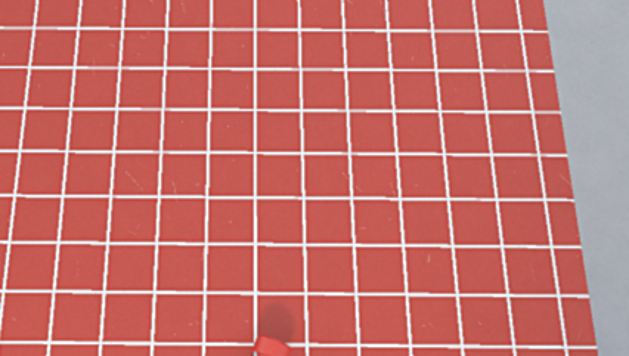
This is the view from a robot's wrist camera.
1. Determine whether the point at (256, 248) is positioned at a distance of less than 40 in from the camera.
Yep.
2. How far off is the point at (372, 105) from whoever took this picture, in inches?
17.5 in.
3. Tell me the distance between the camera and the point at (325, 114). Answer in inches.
17.2 in.
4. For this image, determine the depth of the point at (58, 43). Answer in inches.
16.9 in.
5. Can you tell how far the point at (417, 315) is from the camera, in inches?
15.4 in.
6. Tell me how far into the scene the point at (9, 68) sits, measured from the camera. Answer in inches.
16.4 in.
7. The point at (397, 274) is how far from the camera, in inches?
15.7 in.
